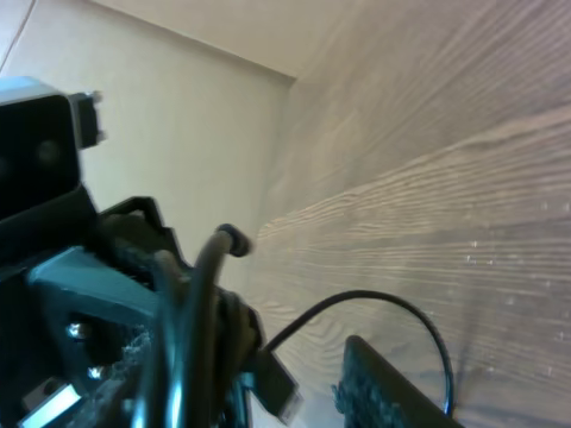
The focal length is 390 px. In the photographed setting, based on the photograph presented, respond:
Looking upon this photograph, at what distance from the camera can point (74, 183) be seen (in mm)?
154

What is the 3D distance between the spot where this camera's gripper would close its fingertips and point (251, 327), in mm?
32

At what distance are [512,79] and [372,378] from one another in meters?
0.279

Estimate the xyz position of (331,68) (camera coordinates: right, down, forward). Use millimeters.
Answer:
(83, -265, 707)

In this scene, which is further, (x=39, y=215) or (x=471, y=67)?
(x=471, y=67)

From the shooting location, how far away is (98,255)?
6.35 inches

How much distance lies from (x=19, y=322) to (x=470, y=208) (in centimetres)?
27.7

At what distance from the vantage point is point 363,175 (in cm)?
46.6

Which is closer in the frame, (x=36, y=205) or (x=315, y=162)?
(x=36, y=205)

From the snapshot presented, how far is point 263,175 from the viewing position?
0.985 meters

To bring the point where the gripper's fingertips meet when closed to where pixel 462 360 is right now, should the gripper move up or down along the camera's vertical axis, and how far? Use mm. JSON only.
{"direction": "down", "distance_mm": 61}

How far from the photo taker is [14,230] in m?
0.142

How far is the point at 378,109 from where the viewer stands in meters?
0.471

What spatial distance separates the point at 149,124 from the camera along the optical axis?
2.989 feet

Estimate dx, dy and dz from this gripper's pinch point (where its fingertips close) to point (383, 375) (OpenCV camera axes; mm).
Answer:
(23, -5, -23)

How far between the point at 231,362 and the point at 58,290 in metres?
0.068

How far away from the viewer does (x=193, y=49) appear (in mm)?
957

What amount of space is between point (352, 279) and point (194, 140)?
2.121ft

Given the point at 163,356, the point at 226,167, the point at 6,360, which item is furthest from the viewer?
the point at 226,167

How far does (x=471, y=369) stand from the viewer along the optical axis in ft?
0.809

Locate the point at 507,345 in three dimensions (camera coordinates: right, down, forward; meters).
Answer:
(0.127, 0.075, 0.228)

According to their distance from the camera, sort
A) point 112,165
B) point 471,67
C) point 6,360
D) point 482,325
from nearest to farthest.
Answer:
point 6,360, point 482,325, point 471,67, point 112,165

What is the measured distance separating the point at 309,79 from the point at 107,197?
530mm

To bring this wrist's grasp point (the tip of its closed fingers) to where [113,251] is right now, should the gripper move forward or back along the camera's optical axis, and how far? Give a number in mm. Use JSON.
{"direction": "forward", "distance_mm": 61}

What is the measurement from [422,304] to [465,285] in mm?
47

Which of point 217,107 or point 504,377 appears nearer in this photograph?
point 504,377

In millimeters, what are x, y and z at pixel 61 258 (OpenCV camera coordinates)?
(-83, 16, 138)
